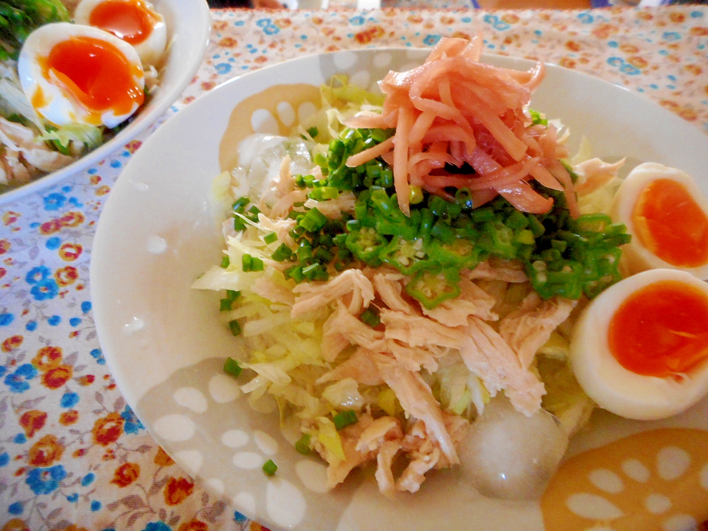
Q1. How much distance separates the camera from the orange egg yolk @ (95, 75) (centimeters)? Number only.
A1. 19.6

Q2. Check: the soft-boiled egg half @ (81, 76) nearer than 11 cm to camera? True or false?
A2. False.

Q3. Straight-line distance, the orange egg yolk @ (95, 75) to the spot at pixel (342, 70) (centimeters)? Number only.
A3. 10.0

